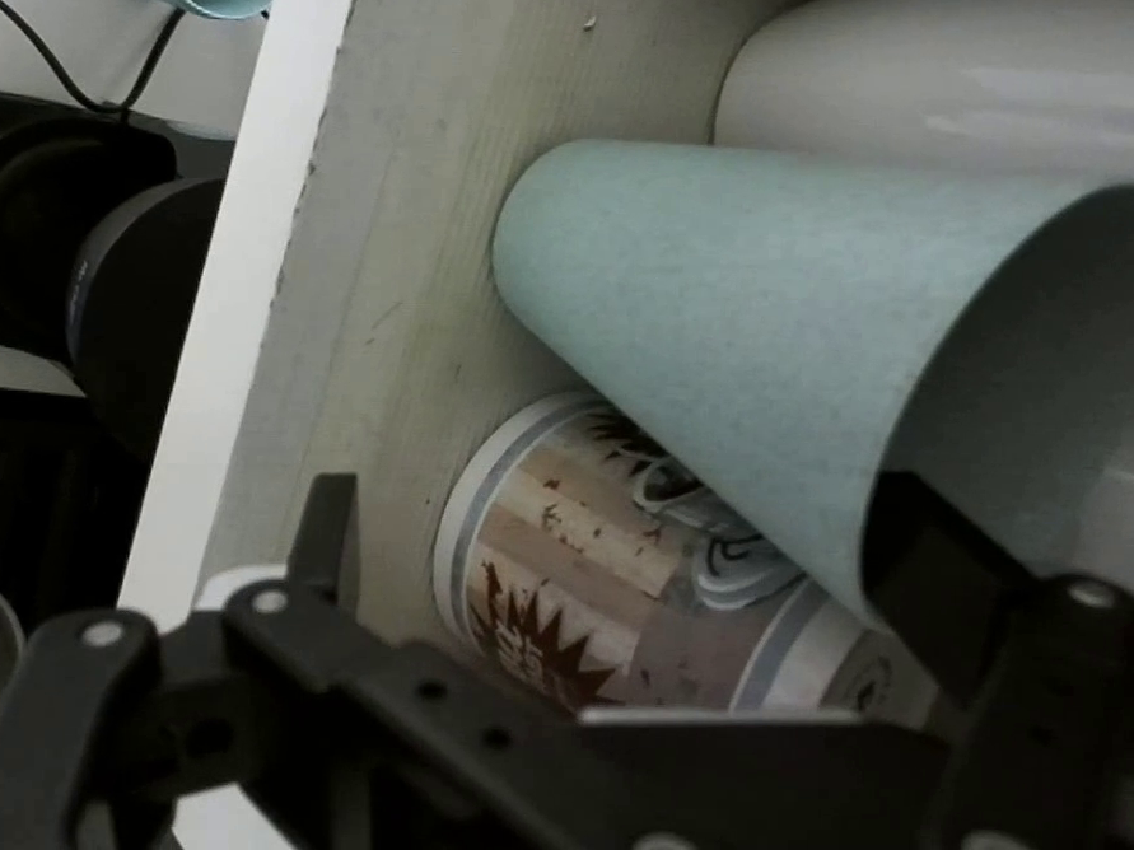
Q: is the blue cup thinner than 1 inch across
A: No
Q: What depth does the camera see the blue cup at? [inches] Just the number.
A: 6.3
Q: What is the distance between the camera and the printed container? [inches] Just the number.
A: 9.1
